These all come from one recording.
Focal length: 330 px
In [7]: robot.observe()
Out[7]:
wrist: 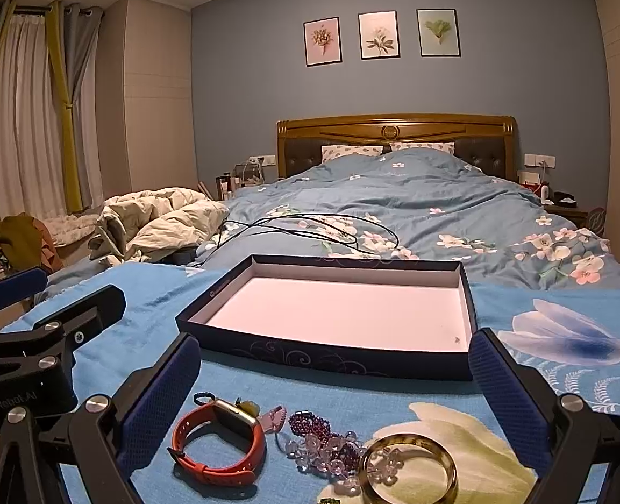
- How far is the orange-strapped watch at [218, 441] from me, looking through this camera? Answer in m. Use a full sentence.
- In camera coordinates, the orange-strapped watch at [218, 441] has a depth of 0.21 meters.
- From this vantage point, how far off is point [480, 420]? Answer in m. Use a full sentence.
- The depth of point [480, 420] is 0.20 meters.
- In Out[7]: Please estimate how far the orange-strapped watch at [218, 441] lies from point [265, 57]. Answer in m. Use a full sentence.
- The estimated distance from point [265, 57] to the orange-strapped watch at [218, 441] is 2.88 meters.
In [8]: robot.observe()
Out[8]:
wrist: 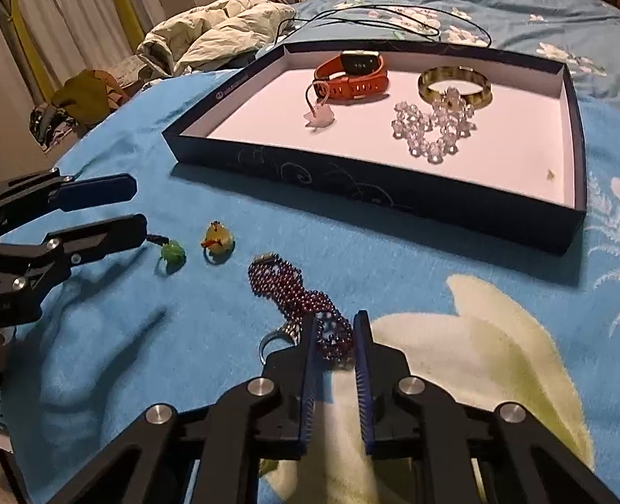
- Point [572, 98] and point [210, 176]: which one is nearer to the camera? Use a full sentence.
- Point [572, 98] and point [210, 176] differ in depth, and the closer of them is point [572, 98].
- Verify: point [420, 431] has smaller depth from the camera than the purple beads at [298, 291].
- yes
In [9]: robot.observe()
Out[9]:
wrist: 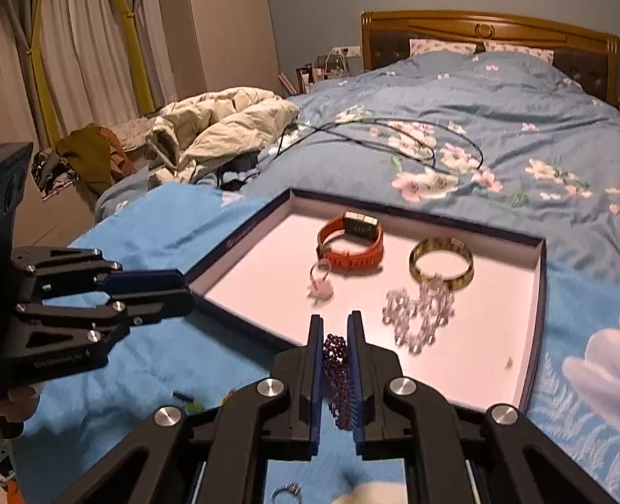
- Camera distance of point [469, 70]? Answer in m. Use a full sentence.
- In this image, the depth of point [469, 70] is roughly 1.35 meters.
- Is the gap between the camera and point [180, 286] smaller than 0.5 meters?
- yes
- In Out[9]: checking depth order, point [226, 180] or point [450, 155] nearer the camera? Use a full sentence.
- Of point [226, 180] and point [450, 155], nearest the camera position is point [450, 155].
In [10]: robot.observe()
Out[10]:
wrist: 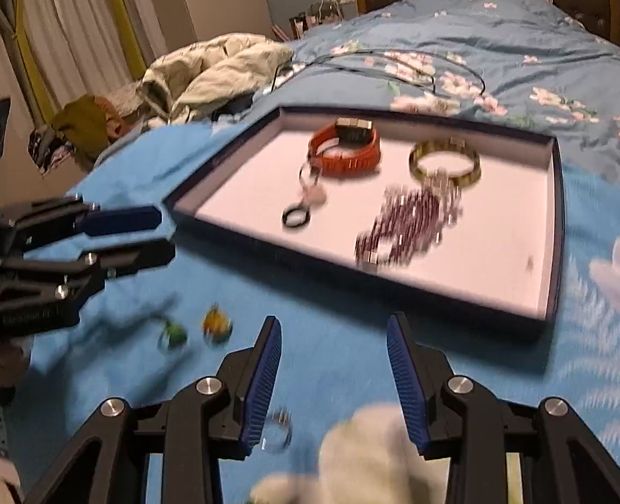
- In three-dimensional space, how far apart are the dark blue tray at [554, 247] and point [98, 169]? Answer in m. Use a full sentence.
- A straight line from the dark blue tray at [554, 247] to point [98, 169] would be 0.60 meters long.
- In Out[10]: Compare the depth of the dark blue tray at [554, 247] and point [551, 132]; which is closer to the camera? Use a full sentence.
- Between point [551, 132] and the dark blue tray at [554, 247], the nearer to the camera turns out to be the dark blue tray at [554, 247].
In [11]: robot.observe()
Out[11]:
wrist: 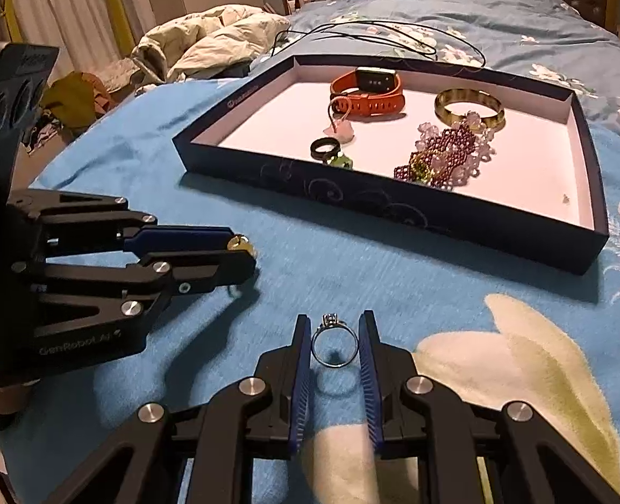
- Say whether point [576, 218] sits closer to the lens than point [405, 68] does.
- yes
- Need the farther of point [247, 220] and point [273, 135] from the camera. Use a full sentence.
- As for point [247, 220] and point [273, 135], the farther away is point [273, 135].
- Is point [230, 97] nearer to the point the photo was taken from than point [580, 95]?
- yes
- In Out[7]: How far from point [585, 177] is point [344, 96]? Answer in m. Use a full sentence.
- The segment joining point [344, 96] and point [585, 177] has a length of 2.00 meters.
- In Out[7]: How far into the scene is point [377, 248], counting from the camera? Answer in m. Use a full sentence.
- Point [377, 248] lies at roughly 0.91 meters from the camera.
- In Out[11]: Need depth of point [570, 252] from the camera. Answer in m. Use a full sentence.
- Relative to the camera, point [570, 252] sits at a depth of 0.13 meters.
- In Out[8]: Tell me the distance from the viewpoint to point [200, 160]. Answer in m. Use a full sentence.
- The z-distance from the camera to point [200, 160] is 0.25 meters.
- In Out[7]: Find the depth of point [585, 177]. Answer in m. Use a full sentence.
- Relative to the camera, point [585, 177] sits at a depth of 1.80 meters.
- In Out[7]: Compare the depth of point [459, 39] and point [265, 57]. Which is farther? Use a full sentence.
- Of point [459, 39] and point [265, 57], the one with the larger depth is point [265, 57].
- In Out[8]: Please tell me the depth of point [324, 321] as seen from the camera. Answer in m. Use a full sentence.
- The picture puts point [324, 321] at a depth of 0.14 meters.
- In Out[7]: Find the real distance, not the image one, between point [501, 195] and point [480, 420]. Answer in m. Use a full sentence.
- The 3D distance between point [501, 195] and point [480, 420] comes to 1.30 meters.
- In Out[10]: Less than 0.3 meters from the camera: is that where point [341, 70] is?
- no
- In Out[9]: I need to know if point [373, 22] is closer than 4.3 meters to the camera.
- yes
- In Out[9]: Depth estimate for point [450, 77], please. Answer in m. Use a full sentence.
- Point [450, 77] has a depth from the camera of 1.25 meters.
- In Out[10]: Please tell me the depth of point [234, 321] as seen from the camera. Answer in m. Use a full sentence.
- The camera is separated from point [234, 321] by 0.20 meters.
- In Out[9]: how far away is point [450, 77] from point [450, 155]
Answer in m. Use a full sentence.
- A straight line from point [450, 155] to point [450, 77] would be 0.81 meters long.
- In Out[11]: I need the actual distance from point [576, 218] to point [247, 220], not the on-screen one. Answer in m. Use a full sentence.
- Point [576, 218] and point [247, 220] sit about 0.21 meters from each other.
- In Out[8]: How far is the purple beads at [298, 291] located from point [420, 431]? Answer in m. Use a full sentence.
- Point [420, 431] lies at a distance from the purple beads at [298, 291] of about 0.10 meters.
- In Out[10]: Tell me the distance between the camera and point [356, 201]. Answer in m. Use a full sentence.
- The range from the camera to point [356, 201] is 0.26 meters.
